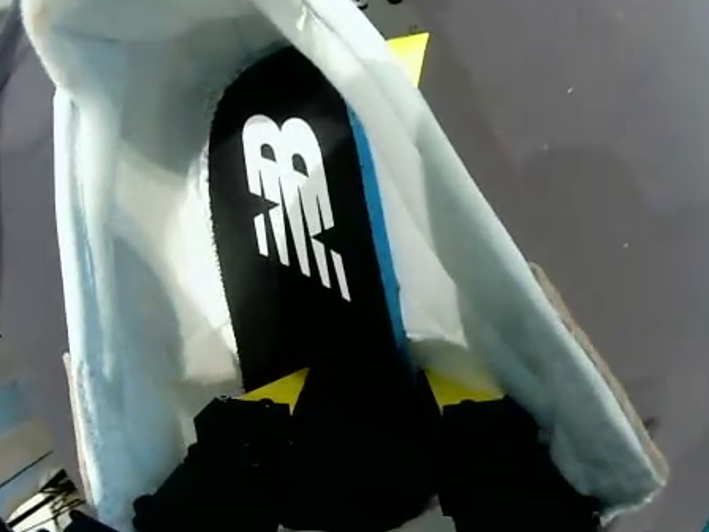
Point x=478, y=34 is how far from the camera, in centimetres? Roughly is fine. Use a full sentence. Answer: The distance between the lens and point x=478, y=34 is 12 cm.
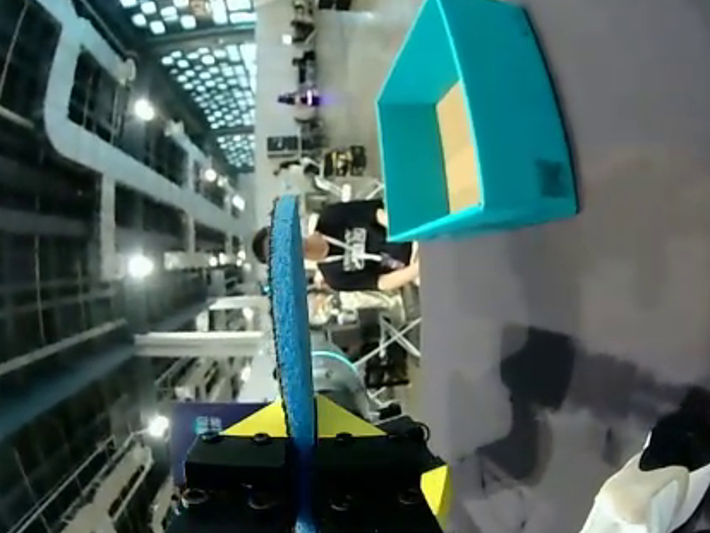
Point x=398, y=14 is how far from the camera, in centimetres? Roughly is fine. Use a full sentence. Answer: The distance between the lens and point x=398, y=14 is 275 cm.
